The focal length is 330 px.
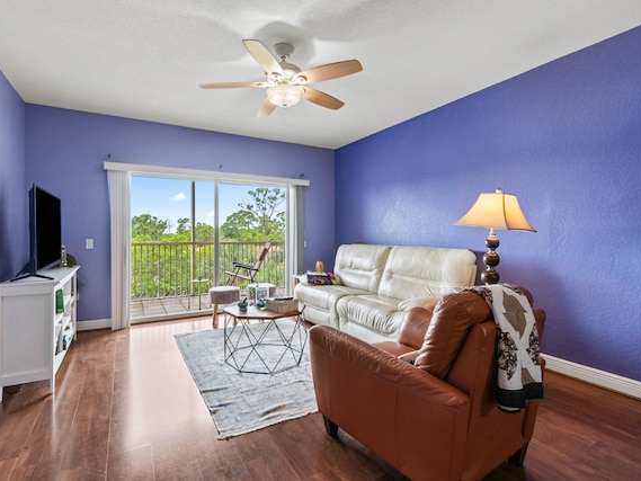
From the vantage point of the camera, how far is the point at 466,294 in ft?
4.38

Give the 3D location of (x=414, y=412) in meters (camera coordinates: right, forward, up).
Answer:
(0.37, 1.35, -0.69)

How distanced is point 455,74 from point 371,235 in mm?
2351

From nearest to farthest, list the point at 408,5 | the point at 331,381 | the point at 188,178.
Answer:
1. the point at 331,381
2. the point at 408,5
3. the point at 188,178

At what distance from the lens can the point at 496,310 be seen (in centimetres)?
132

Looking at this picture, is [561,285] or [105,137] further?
[105,137]

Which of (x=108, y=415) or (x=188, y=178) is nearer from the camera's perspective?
(x=108, y=415)

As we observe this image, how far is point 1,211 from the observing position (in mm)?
2791

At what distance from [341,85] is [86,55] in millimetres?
2153

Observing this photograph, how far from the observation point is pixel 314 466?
5.36 ft

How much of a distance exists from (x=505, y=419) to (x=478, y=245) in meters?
2.21

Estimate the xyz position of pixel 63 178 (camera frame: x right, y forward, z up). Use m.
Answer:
(-2.94, 3.63, 0.71)

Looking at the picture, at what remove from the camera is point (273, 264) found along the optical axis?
5618 mm

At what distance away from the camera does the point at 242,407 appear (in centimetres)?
216

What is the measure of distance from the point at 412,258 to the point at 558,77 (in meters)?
1.98

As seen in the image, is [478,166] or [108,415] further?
[478,166]

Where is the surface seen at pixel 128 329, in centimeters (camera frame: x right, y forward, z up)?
(-232, 387, -107)

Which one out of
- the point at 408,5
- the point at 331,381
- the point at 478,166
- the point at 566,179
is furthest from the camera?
the point at 478,166

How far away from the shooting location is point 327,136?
4.86 metres

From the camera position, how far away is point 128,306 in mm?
3927

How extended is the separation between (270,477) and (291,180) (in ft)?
13.2

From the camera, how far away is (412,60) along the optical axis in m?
2.72

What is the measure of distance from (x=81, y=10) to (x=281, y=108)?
6.71ft
